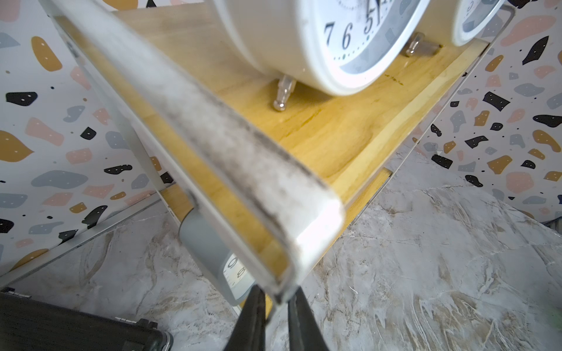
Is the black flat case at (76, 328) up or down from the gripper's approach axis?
down
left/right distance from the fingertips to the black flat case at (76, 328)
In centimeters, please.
left: 25.1 centimeters
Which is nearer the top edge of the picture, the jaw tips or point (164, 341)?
the jaw tips
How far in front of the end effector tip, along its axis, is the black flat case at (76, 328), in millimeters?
79 millimeters
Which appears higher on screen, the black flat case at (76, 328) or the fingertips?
the fingertips
